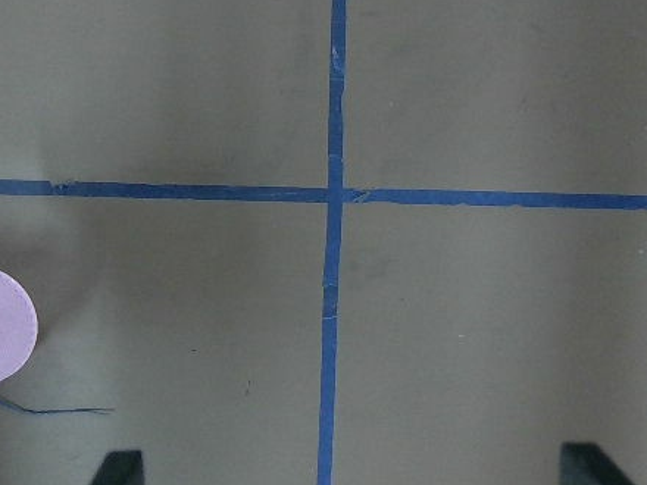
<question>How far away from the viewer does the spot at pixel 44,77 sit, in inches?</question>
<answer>about 17.4 in</answer>
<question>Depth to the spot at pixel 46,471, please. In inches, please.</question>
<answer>about 18.9 in</answer>
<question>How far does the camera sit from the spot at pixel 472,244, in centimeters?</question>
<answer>about 47.2 cm</answer>
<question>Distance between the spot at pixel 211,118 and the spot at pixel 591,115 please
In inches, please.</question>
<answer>about 10.1 in</answer>
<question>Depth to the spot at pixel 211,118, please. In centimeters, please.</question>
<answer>about 45.2 cm</answer>
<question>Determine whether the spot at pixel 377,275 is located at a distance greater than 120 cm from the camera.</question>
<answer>nope</answer>
